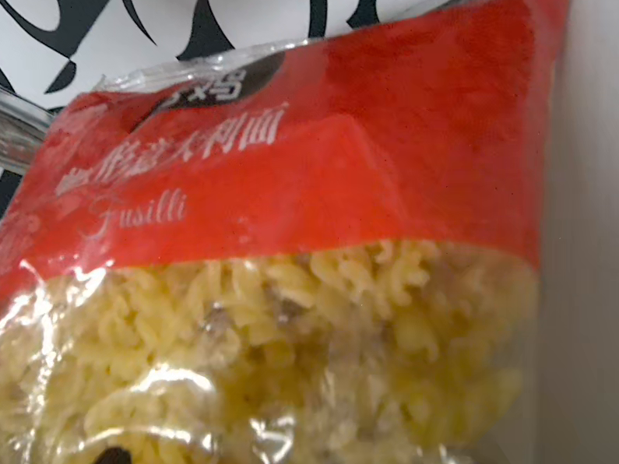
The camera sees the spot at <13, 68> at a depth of 20.6 in.
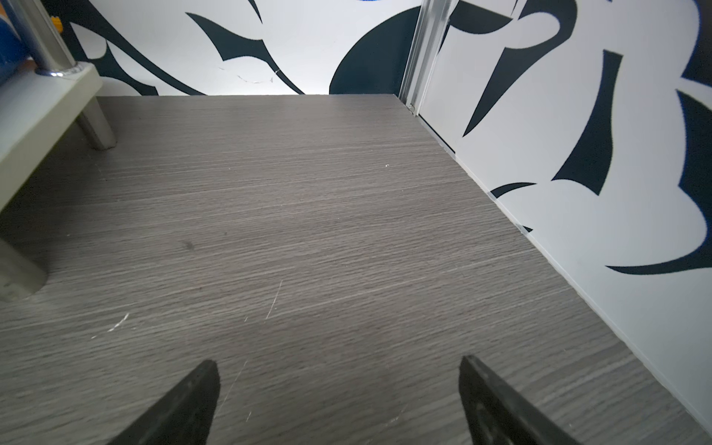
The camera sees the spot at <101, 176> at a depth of 9.1 in.
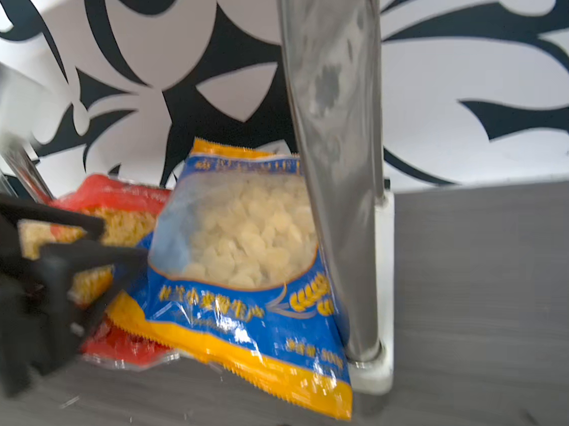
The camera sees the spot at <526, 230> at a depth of 15.8 in.
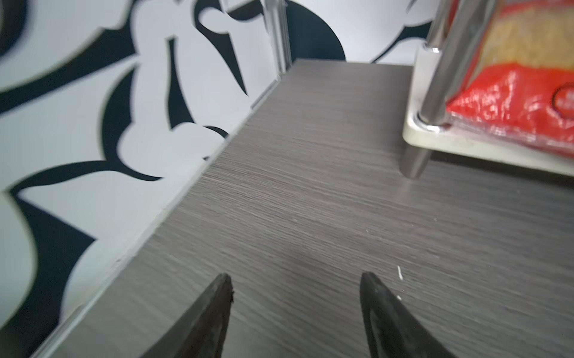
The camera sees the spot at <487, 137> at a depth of 6.3 in.
